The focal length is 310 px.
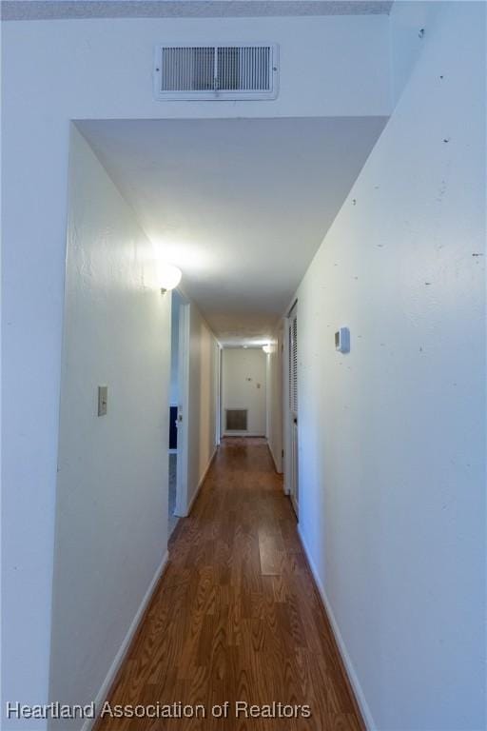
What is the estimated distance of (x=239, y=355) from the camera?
24.9ft

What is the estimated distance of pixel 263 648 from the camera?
1.47 meters

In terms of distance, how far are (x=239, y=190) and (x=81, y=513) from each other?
4.63 ft

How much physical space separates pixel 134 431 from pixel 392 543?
4.00ft

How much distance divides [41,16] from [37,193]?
23.3 inches

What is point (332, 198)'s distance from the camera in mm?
1408

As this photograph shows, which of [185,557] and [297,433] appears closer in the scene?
[185,557]

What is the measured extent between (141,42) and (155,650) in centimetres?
245

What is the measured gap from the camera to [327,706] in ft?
3.94

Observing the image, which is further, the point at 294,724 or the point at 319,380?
the point at 319,380

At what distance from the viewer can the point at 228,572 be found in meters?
2.06

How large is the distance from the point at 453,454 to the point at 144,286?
160 cm

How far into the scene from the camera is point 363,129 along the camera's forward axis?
3.38ft

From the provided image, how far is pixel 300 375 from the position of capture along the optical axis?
8.82ft

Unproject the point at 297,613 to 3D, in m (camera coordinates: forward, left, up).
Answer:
(1.69, -0.29, -1.36)

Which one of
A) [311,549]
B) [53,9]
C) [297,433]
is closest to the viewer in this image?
[53,9]

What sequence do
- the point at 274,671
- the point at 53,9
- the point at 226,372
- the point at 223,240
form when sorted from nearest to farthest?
1. the point at 53,9
2. the point at 274,671
3. the point at 223,240
4. the point at 226,372

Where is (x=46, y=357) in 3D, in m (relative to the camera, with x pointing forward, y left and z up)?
(0.97, 0.62, 0.03)

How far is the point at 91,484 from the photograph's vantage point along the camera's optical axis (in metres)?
1.15

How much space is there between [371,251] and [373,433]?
66 cm

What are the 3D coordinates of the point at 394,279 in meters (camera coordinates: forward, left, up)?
(0.96, -0.47, 0.27)

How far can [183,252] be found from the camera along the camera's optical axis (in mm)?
1987
